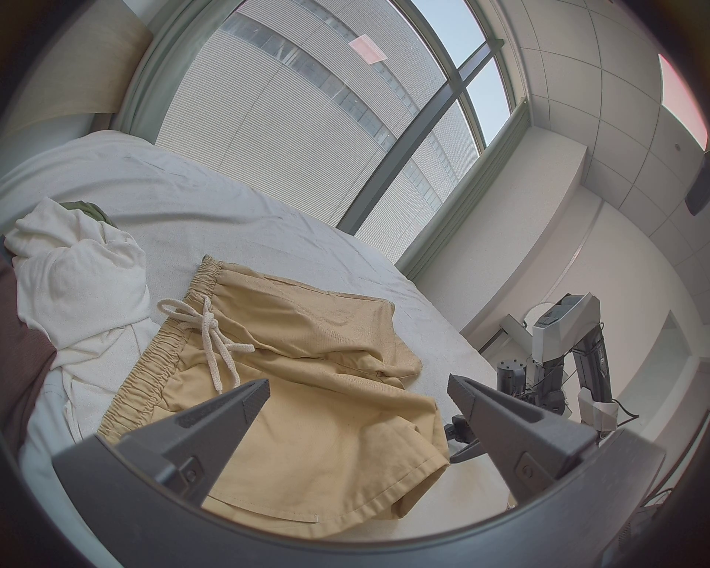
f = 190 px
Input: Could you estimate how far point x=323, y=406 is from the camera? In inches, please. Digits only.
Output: 8.3
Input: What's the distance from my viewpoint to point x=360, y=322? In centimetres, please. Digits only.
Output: 36.7
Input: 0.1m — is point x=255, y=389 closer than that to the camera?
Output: Yes
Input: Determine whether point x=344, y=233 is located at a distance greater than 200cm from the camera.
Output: No
